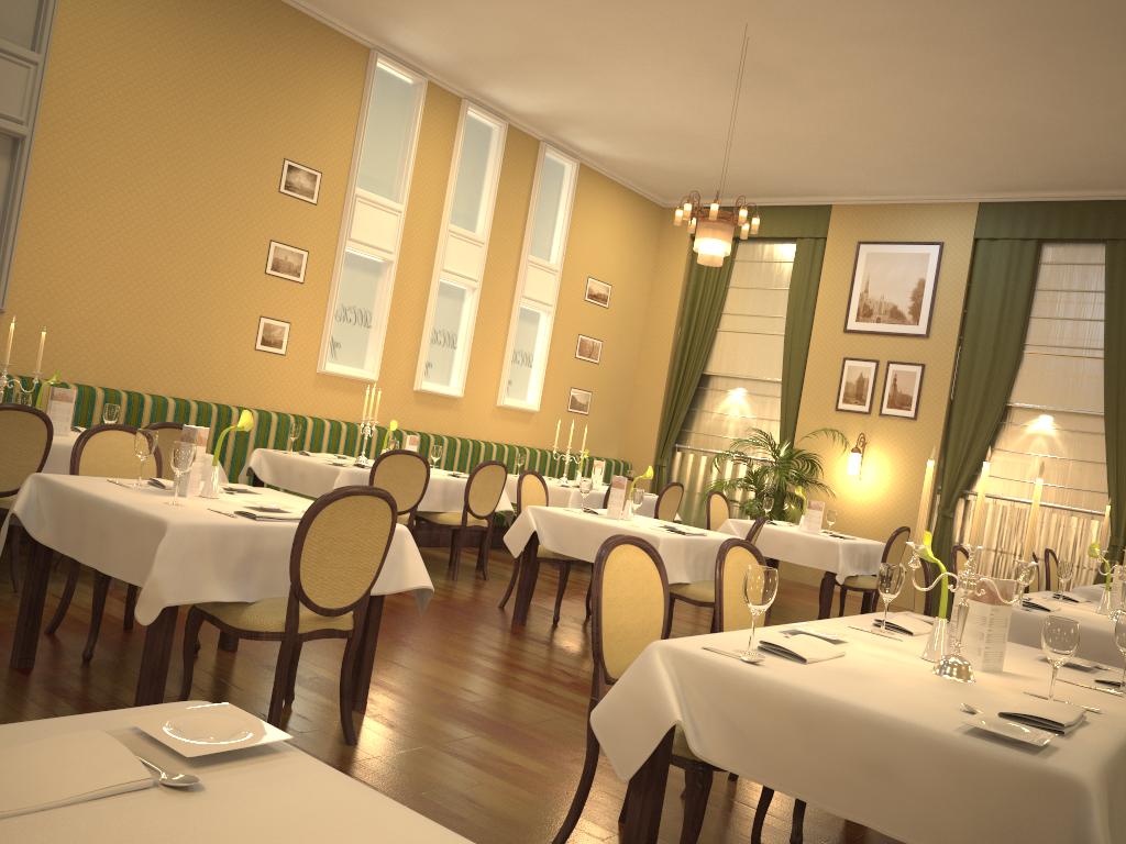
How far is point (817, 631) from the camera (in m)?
2.941
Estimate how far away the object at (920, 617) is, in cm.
368.2
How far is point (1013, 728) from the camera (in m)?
2.059
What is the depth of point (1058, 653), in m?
2.441
